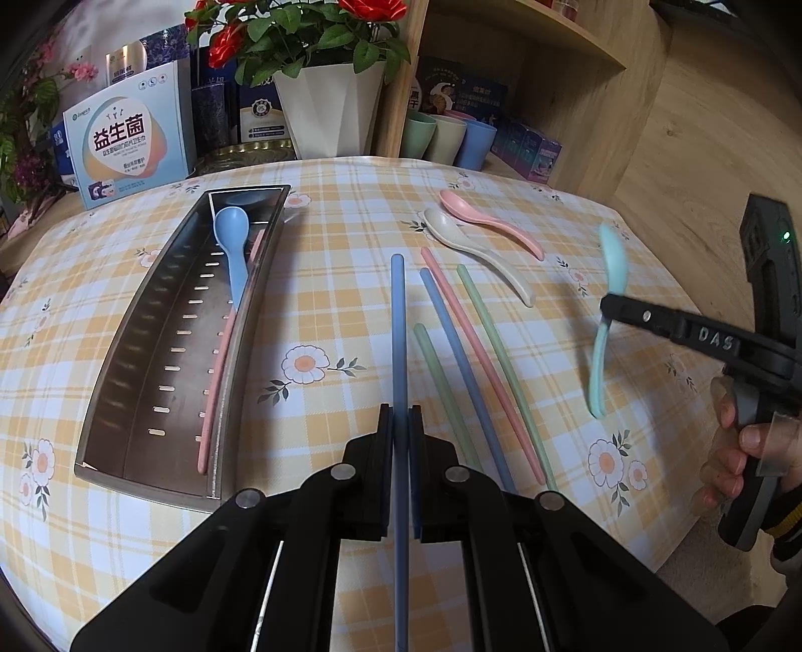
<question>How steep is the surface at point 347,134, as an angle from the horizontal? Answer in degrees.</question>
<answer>81°</answer>
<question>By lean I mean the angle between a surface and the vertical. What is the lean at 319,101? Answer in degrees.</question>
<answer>15°</answer>
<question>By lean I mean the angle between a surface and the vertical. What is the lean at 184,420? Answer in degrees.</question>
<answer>90°</answer>
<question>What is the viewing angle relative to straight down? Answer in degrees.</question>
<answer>42°</answer>
